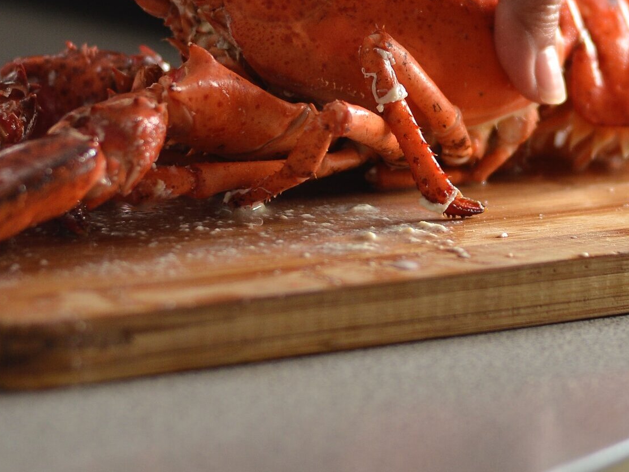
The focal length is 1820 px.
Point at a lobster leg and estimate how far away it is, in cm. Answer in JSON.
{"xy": [407, 127], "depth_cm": 60.6}
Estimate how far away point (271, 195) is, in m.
0.603
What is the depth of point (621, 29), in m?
0.711
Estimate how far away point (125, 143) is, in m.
0.551
